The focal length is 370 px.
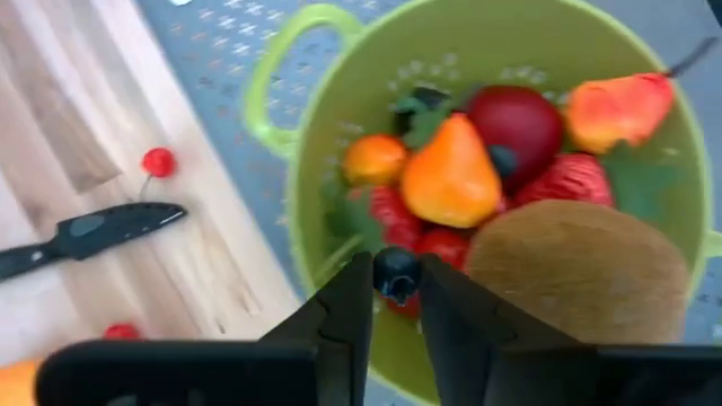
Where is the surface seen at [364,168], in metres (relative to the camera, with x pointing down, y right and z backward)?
(-0.014, 0.001, -0.147)

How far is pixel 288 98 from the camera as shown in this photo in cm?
19.5

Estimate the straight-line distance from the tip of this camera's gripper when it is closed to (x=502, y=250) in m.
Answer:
0.03

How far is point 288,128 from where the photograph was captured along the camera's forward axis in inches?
7.60

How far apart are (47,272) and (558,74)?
15.47 inches

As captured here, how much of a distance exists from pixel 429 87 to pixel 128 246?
0.938 feet

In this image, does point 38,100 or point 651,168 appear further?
point 38,100

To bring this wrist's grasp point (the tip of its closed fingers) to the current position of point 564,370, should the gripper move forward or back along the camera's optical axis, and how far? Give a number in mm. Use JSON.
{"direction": "back", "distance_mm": 67}

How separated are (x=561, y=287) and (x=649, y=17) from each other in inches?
10.81

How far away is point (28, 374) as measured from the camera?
0.849ft

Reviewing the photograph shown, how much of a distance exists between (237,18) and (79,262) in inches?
9.93

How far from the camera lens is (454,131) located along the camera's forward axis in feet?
0.42

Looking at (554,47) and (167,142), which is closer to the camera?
(554,47)

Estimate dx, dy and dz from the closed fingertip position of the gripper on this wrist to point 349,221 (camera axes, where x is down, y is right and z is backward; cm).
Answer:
(-1.2, -1.5, -3.0)

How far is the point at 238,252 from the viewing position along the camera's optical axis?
1.048ft

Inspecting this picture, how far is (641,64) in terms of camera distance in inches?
5.47

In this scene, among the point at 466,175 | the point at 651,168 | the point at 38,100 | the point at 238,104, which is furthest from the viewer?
the point at 38,100

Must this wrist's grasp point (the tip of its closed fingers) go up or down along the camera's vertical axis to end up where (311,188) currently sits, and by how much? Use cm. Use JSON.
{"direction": "up", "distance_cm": 2.4}

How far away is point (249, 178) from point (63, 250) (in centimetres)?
21.5

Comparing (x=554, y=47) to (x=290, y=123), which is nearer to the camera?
(x=554, y=47)

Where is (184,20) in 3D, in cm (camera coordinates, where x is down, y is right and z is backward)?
(-9.6, -9.3, -19.0)

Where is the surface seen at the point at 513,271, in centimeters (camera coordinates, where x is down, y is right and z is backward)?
(2.0, 4.5, -10.8)

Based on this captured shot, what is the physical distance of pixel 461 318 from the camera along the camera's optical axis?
0.234 ft

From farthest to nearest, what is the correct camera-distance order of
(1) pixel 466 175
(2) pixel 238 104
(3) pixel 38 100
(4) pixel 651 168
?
(3) pixel 38 100
(2) pixel 238 104
(4) pixel 651 168
(1) pixel 466 175

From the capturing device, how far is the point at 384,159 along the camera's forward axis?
145mm

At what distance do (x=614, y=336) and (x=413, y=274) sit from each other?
0.05 m

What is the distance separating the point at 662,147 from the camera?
144 millimetres
